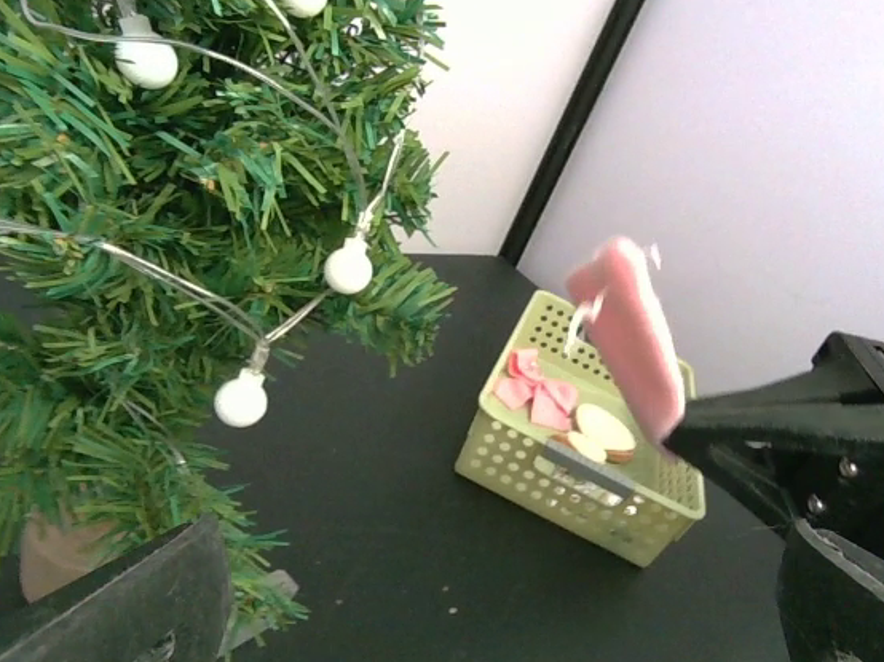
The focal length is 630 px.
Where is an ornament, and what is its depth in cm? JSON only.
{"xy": [348, 267], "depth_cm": 20.7}
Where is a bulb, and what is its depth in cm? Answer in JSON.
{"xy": [241, 402], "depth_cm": 19.4}
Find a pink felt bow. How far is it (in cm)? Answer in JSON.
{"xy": [554, 396], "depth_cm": 70.5}
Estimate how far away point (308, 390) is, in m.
0.563
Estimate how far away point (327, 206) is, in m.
0.222
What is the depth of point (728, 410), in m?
0.228
